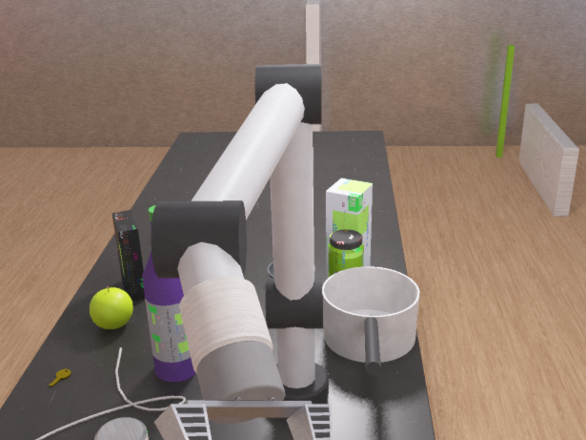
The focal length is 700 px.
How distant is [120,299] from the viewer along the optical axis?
4.205ft

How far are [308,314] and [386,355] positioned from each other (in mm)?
243

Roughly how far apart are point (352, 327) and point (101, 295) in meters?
0.47

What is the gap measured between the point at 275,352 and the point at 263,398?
0.65 metres

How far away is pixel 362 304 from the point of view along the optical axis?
52.76 inches

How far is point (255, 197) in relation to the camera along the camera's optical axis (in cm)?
75.0

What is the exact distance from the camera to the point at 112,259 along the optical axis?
156.2 centimetres

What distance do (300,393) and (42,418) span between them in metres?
0.41

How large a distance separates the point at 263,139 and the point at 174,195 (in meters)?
1.13

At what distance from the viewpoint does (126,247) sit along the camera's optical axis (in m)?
1.34

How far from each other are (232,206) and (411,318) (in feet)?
2.00

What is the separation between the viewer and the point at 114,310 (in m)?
1.27

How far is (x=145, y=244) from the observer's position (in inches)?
63.86

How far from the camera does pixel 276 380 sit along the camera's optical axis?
585 mm

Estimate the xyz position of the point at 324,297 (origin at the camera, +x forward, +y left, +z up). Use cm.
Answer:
(121.6, -5.5, -13.4)

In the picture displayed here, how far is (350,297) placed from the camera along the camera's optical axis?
132.7cm

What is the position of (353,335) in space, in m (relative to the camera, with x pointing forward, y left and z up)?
(1.184, -0.102, -0.195)

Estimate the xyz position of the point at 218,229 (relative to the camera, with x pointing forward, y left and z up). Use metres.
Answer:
(0.658, 0.070, -0.009)
